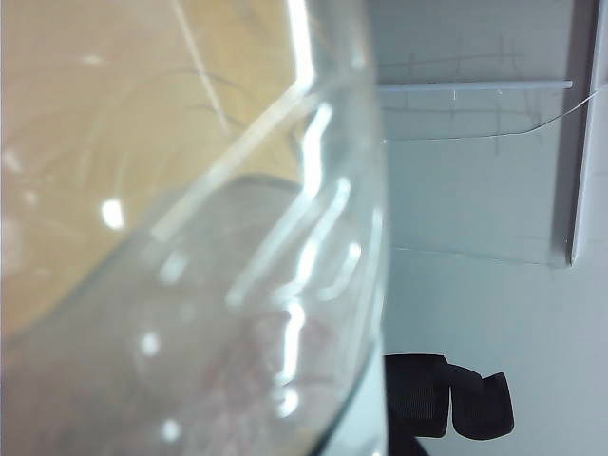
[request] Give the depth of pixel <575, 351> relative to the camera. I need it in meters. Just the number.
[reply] 1.61
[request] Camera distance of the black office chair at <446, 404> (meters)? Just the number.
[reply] 1.14
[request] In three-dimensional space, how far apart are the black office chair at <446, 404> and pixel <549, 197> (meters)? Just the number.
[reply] 0.85
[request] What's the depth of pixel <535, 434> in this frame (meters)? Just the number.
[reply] 1.68
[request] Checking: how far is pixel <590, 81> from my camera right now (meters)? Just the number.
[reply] 1.45
